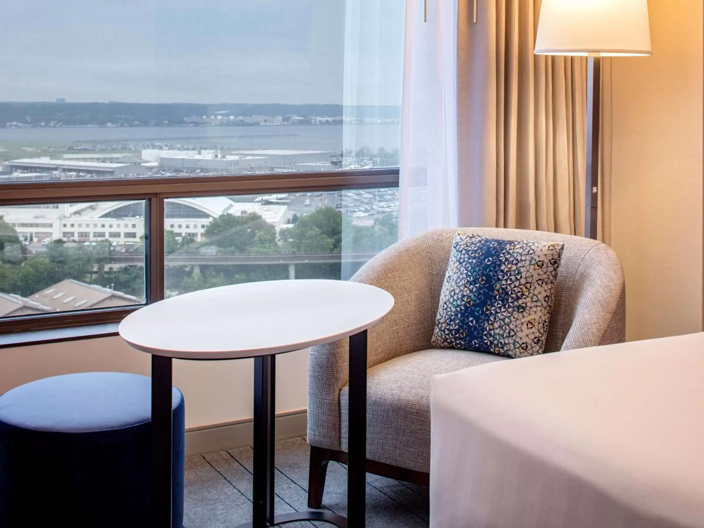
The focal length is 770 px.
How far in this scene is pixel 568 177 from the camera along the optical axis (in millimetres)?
3485

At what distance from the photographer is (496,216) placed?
3336 mm

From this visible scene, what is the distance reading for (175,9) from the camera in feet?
9.67

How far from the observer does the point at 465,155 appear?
10.6 ft

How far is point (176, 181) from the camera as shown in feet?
9.88

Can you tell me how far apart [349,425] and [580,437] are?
80cm

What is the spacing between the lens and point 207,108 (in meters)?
3.06

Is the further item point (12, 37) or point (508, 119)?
point (508, 119)

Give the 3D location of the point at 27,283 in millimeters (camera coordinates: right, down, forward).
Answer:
(-1201, 71, 2859)

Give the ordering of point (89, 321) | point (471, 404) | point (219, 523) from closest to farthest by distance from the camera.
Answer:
point (471, 404)
point (219, 523)
point (89, 321)

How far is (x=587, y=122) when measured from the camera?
10.5 ft

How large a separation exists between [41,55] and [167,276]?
936 mm

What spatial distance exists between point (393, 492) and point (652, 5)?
7.58 ft

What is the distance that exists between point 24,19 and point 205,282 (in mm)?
1164

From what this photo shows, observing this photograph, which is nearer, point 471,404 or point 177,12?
point 471,404

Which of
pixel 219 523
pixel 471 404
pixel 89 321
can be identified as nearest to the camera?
pixel 471 404

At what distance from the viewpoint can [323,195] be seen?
3304mm

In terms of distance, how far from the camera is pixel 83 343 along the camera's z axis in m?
2.81

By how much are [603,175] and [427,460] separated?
1896 millimetres

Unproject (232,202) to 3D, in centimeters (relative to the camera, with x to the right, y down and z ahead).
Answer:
(-49, -25, 317)

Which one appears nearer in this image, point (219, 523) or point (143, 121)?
point (219, 523)

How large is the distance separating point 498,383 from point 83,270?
184 cm

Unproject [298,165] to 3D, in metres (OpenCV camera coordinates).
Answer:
(-0.22, -0.41, 3.25)
